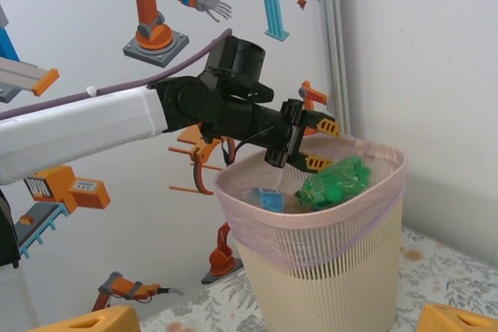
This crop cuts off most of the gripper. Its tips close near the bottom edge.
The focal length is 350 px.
end effector tip to the bin seen at 322,268 distance - 0.35 metres
